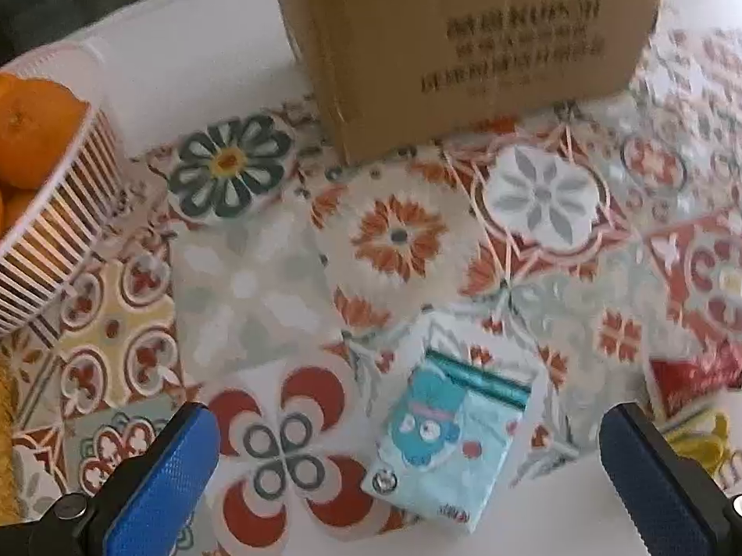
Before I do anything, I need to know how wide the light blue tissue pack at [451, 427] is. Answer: My estimate is 5 cm.
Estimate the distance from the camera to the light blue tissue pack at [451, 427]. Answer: The camera is 20 cm from the light blue tissue pack at [451, 427].
